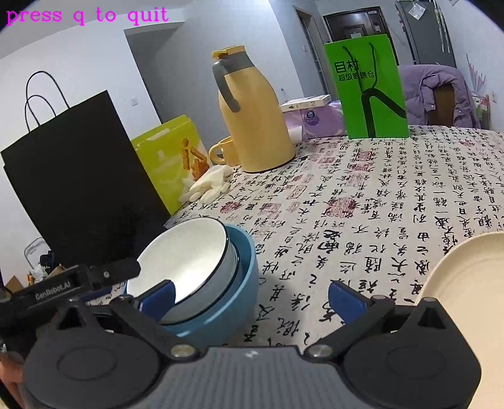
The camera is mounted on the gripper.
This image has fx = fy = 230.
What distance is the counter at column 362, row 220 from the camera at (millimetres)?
Approximately 299 mm
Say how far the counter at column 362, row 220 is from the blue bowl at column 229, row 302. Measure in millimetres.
Approximately 224 mm
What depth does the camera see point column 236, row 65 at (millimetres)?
Approximately 440 mm
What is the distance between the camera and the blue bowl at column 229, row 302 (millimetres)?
Approximately 165 mm
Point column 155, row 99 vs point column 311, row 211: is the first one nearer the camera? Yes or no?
No
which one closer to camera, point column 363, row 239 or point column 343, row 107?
Point column 363, row 239
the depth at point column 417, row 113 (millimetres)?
Approximately 865 mm
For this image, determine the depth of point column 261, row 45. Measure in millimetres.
Approximately 2271 mm
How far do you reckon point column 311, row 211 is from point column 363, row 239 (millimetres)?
Approximately 108 mm
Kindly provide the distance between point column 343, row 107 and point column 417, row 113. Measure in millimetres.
Approximately 720 mm
